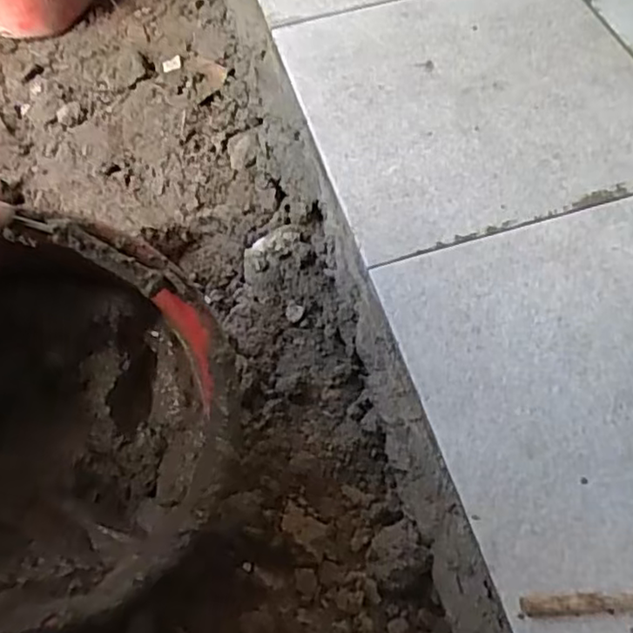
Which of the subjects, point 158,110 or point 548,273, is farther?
point 158,110

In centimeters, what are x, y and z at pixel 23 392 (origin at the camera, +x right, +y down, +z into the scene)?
(-23.5, 6.0, 52.5)

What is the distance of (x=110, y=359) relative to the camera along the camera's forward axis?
0.51 m

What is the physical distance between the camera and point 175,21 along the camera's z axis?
95.0cm

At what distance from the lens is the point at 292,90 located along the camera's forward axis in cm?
77.3

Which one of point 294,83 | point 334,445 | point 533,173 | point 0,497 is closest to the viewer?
point 0,497

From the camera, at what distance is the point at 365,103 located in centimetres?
75.8

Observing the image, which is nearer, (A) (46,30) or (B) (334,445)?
(B) (334,445)

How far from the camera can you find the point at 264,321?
67.2 cm

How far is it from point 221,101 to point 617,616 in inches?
28.96

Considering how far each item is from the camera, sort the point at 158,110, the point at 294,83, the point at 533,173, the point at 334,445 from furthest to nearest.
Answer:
the point at 158,110 → the point at 294,83 → the point at 533,173 → the point at 334,445

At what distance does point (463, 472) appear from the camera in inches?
20.79

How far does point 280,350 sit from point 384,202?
0.622 feet

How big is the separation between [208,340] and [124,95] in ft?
1.85

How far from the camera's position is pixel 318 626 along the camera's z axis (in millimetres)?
537

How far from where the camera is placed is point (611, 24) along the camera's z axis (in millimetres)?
812

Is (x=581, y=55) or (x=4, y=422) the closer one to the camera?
(x=4, y=422)

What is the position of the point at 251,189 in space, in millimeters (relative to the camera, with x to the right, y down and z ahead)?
(-79, -155, 782)

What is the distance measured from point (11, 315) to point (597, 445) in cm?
49.0

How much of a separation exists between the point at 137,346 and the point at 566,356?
0.37m

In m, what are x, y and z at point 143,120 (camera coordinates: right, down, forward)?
(-0.236, -0.268, 0.875)

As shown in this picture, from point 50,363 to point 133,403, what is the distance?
74mm

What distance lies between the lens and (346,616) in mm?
534
